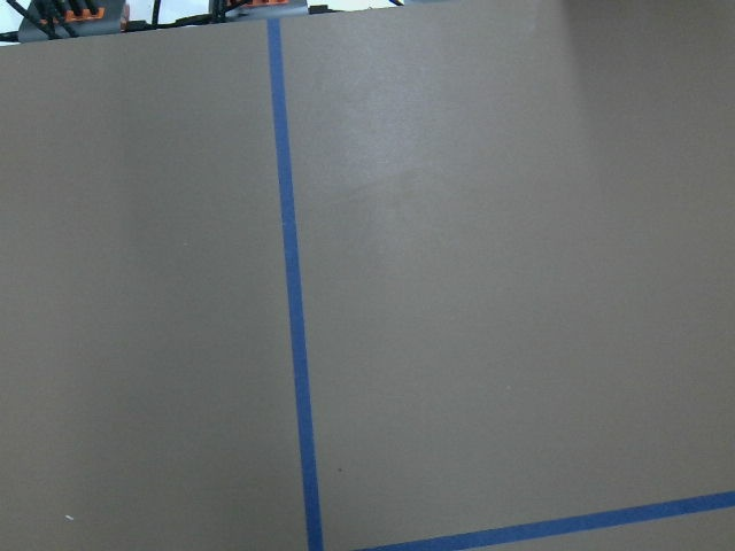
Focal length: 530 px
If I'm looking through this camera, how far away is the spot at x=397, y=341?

~378 millimeters

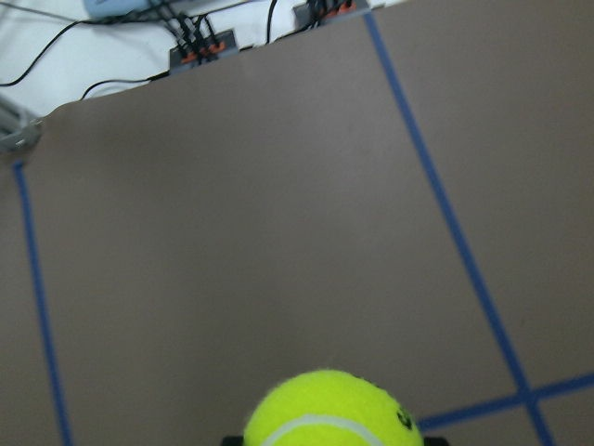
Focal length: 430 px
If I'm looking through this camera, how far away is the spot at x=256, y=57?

~440 millimeters

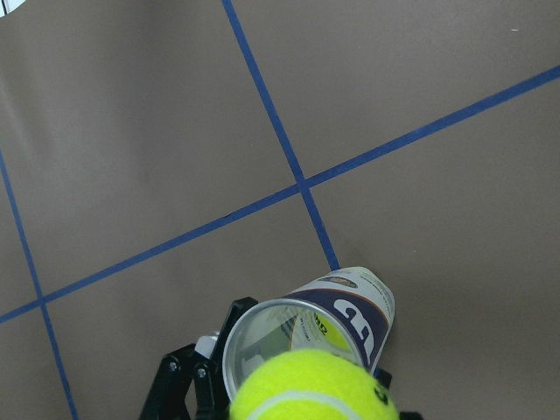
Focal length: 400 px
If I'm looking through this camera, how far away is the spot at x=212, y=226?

~463 millimeters

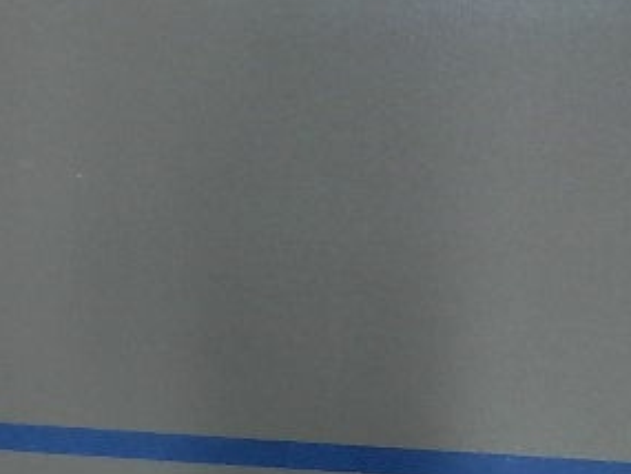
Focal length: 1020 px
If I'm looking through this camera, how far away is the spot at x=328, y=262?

~368 millimeters

